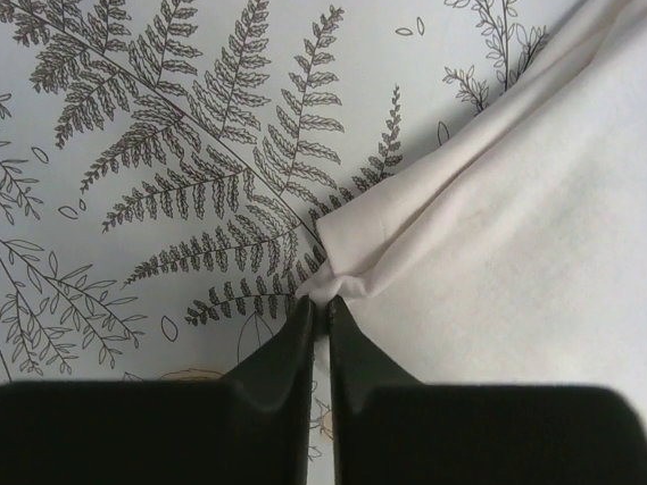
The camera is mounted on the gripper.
Give the 3D distance separating the spot at pixel x=278, y=82 and the spot at pixel x=101, y=60. Tell me briefly.
=> It's about 0.047 m.
Roughly how far is the spot at pixel x=400, y=335 from the spot at pixel x=544, y=110 in the actual scene? Tell me briefly.
=> Estimated: 0.083 m.
Report the depth value at the spot at pixel x=400, y=335. Tell me briefly.
=> The spot at pixel x=400, y=335 sits about 0.150 m away.
How far off is the spot at pixel x=357, y=34 from the spot at pixel x=592, y=98? Tell me briefly.
=> They're about 0.072 m apart.
is the camera less than 0.2 m away from the spot at pixel x=278, y=82
(Y/N)
=> Y
depth of the spot at pixel x=356, y=145
Tell me briefly.
=> It's roughly 0.140 m from the lens.
Estimate the camera's range to the spot at pixel x=101, y=60. Tell me briefly.
=> Somewhere near 0.117 m.
